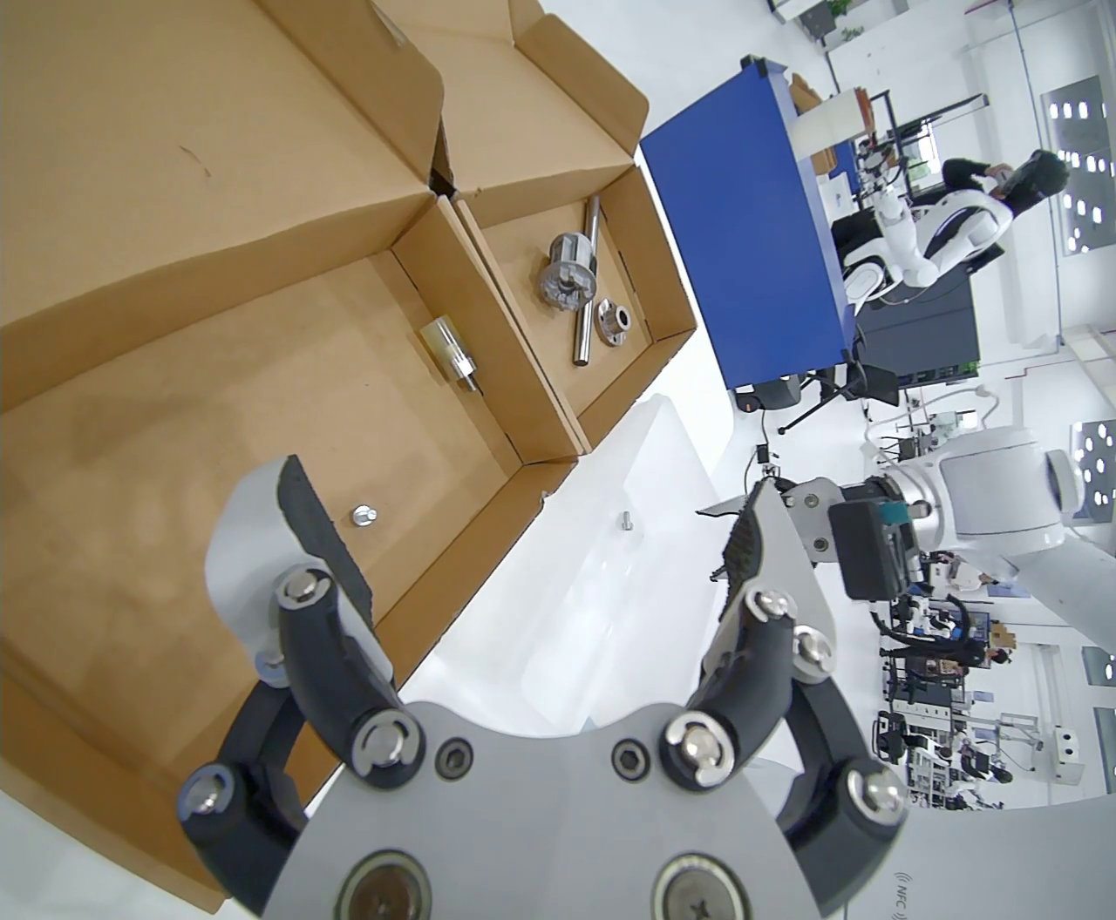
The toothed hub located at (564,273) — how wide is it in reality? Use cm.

The physical width of the toothed hub located at (564,273) comes out to 5.3 cm.

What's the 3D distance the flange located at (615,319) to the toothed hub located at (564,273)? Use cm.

The segment joining the flange located at (615,319) and the toothed hub located at (564,273) has a length of 11.6 cm.

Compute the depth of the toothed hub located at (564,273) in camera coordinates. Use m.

The toothed hub located at (564,273) sits 0.395 m from the camera.

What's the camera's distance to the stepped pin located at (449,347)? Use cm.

The depth of the stepped pin located at (449,347) is 30.9 cm.

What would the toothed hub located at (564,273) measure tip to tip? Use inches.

Along its longest axis, the toothed hub located at (564,273) measures 3.0 in.

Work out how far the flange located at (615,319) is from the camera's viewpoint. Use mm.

The flange located at (615,319) has a depth from the camera of 490 mm.

